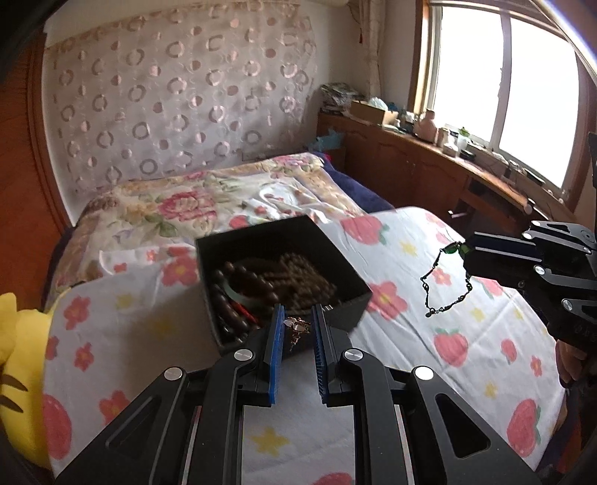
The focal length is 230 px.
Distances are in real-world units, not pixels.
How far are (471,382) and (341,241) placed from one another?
252 mm

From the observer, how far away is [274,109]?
1.704 m

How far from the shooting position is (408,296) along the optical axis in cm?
24.9

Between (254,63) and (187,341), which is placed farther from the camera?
(254,63)

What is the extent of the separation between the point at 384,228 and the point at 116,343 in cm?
40.3

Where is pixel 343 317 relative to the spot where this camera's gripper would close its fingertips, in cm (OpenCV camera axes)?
(3.7, 1.7, 4.9)

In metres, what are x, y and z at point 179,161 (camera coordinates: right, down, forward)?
(-0.989, -0.769, 1.626)

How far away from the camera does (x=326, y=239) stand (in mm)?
231

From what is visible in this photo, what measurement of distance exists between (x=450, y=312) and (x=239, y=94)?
1.987 m

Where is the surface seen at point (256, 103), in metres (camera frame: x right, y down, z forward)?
(-0.347, -1.262, 1.617)

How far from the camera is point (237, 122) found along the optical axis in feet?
5.454

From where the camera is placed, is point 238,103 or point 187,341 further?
point 238,103

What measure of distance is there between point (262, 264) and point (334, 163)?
1.734 meters

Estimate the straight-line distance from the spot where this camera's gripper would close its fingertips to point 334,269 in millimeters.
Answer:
105

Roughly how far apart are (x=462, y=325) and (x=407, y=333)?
8.4 cm

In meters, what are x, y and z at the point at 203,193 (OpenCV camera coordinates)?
(-0.437, -0.277, 0.974)

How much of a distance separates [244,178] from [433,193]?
43.85 inches

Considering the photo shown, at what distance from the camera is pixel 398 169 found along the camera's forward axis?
1.398 m

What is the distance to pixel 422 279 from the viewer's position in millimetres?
266

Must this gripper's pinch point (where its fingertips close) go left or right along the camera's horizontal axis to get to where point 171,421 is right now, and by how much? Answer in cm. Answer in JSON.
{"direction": "left", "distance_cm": 3.6}

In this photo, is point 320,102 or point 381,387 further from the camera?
point 320,102

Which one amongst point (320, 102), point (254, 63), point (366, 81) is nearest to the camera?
point (254, 63)

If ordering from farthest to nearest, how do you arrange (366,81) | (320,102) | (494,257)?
(320,102)
(366,81)
(494,257)

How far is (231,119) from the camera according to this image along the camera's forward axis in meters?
1.623

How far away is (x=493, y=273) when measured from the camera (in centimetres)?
9.4

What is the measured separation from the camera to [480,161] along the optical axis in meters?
1.099

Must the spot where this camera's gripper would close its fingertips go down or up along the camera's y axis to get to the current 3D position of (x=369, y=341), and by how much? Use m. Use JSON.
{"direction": "down", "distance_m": 0.051}
